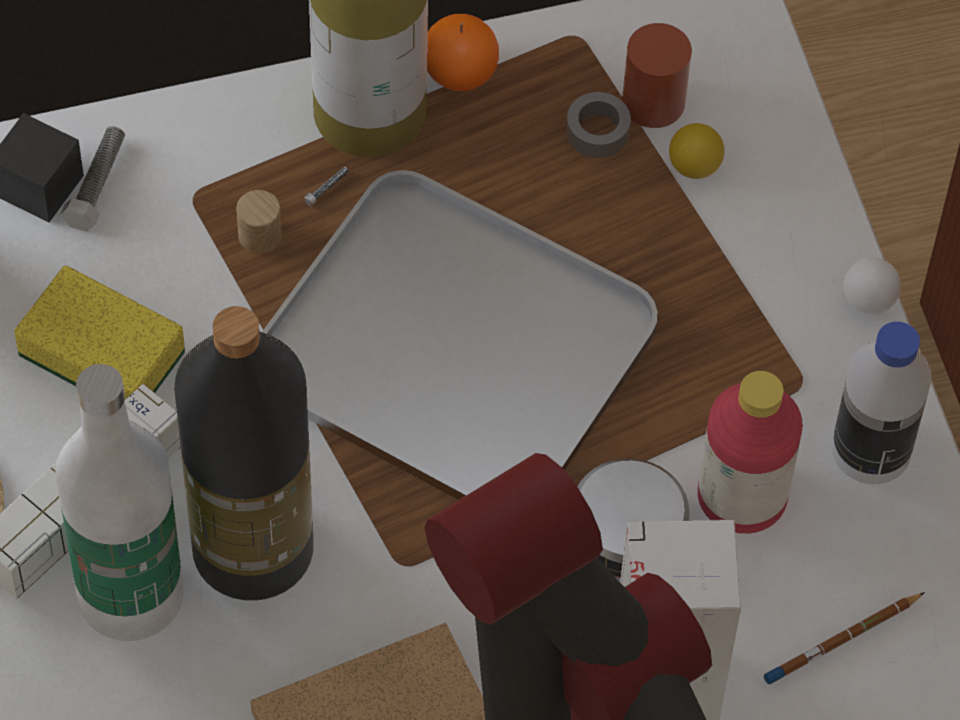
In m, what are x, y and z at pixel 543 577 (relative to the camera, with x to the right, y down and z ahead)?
(0.036, 0.124, 1.974)

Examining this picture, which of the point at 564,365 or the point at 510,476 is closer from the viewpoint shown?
the point at 510,476

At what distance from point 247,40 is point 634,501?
82.3 cm

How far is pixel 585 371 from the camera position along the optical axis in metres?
2.584

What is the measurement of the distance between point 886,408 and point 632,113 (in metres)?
0.372

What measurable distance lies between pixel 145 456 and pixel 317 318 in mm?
332

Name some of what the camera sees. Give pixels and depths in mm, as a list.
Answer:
- ball [696, 151]: 2642 mm
- bolt [325, 187]: 2656 mm

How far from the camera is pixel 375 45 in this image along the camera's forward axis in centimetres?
255.1

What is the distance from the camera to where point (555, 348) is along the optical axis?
259.3cm

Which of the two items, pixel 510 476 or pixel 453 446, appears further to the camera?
pixel 453 446

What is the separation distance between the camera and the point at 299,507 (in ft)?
7.896

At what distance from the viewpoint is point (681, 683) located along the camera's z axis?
2075 millimetres

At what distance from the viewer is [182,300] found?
8.572 feet

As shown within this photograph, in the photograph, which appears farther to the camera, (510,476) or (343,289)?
(343,289)

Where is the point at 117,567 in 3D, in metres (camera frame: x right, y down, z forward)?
(-0.247, 0.142, 2.369)

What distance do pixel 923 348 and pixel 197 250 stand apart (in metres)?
0.960

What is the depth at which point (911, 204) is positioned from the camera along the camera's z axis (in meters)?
3.429

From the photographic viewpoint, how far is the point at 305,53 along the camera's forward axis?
3.185 metres
